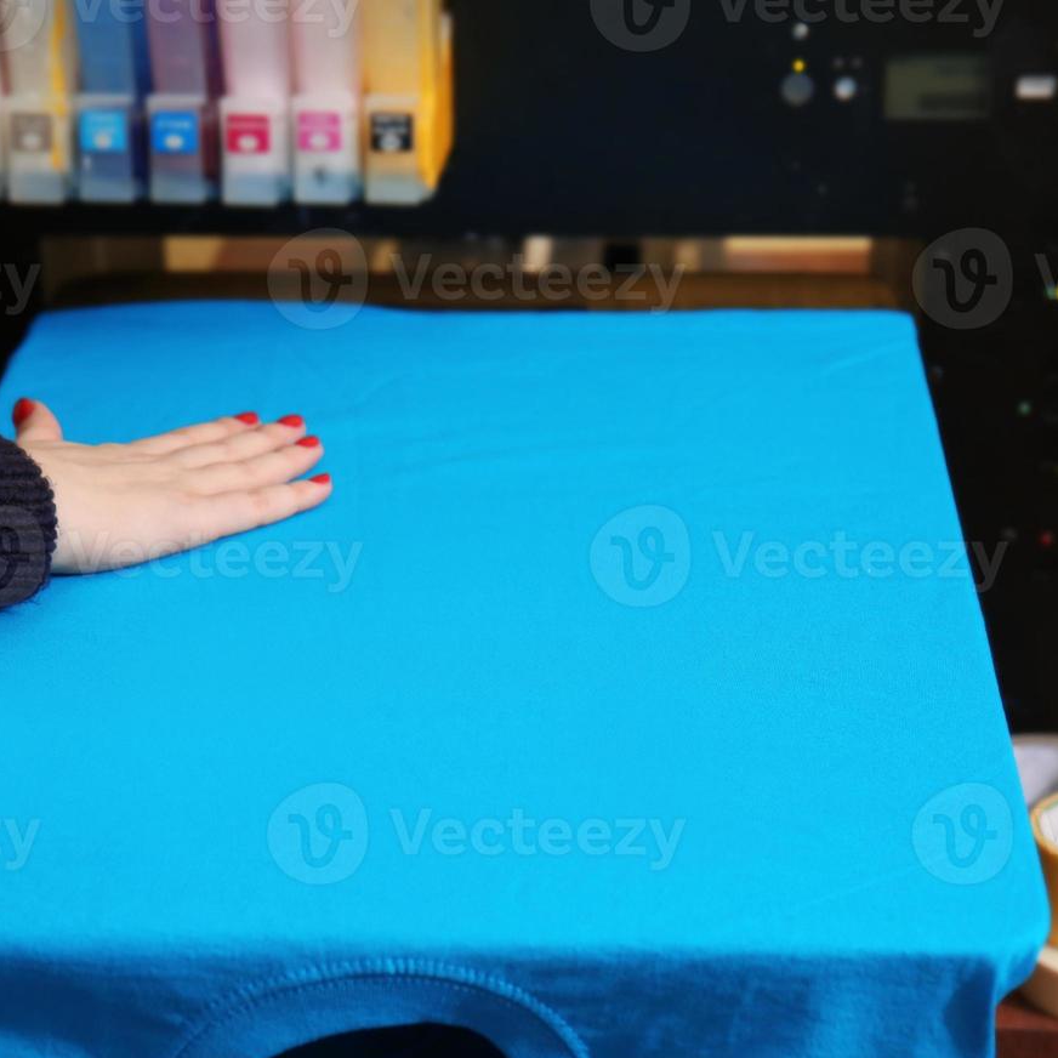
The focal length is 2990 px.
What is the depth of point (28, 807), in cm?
133.2
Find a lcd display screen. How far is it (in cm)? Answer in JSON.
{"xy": [937, 86], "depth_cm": 174.6}
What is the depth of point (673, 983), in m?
1.264
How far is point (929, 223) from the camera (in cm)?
178.0
